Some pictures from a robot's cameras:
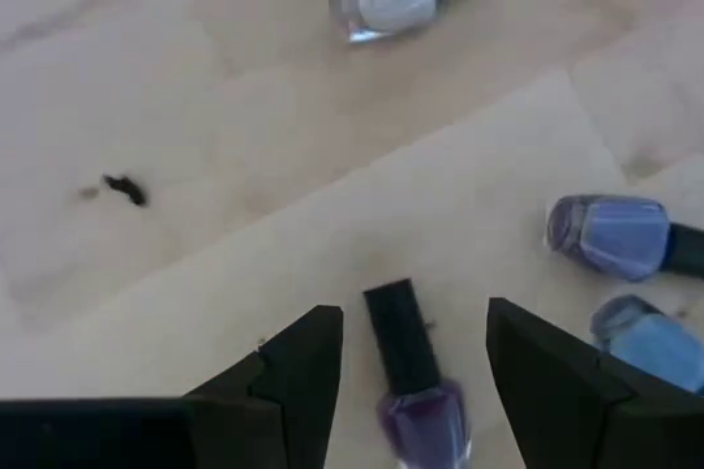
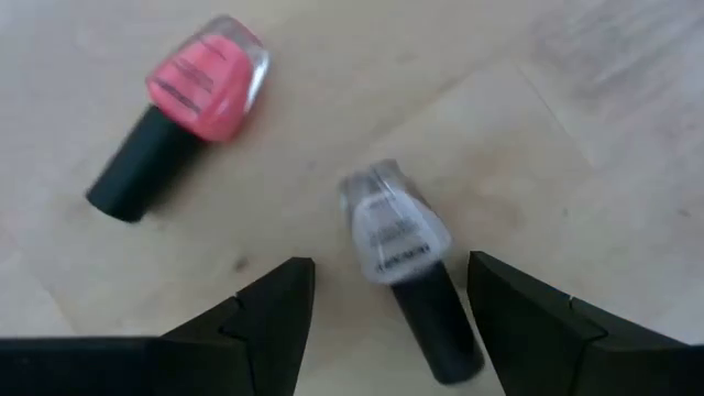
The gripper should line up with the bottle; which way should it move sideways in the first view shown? Right.
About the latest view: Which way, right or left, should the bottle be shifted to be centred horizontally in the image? Right.
